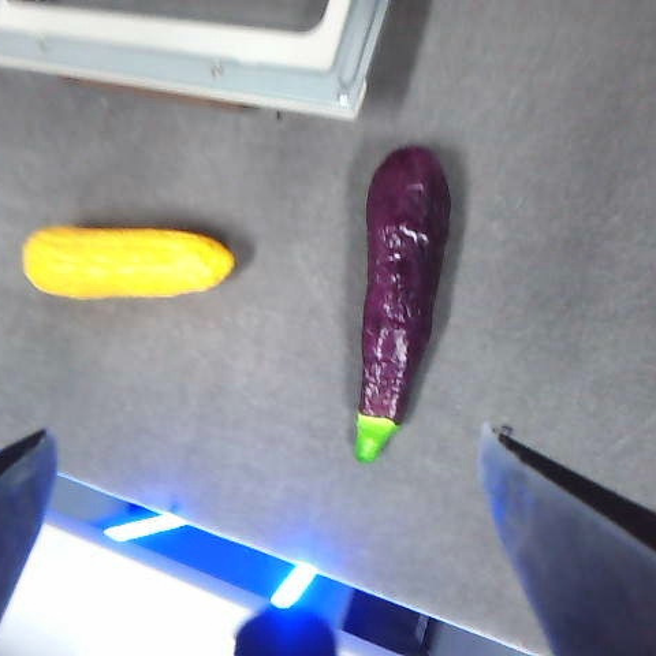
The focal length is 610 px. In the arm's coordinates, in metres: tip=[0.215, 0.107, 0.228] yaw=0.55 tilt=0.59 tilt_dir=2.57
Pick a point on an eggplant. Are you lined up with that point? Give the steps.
Eggplant: pixel (402, 287)
Spot straight below the gripper: (378, 432)
Gap right in the image: about 0.015 m
Gap up in the image: about 0.073 m
Image right, in the arm's axes = (cos(yaw), sin(yaw)) = (cos(0.55), sin(0.55)) = (0.853, 0.523)
Image up, in the arm's axes = (-sin(yaw), cos(yaw)) = (-0.523, 0.853)
Move = gap right * image right + gap up * image up = 0.015 * (0.853, 0.523) + 0.073 * (-0.523, 0.853) = (-0.025, 0.070) m
Goal = tip + move = (0.215, 0.107) + (-0.025, 0.070) = (0.190, 0.177) m
Length of the move = sqrt((-0.025)^2 + 0.070^2) = 0.074 m
Lined up (within 0.02 m)? 0.074 >= 0.02, so no
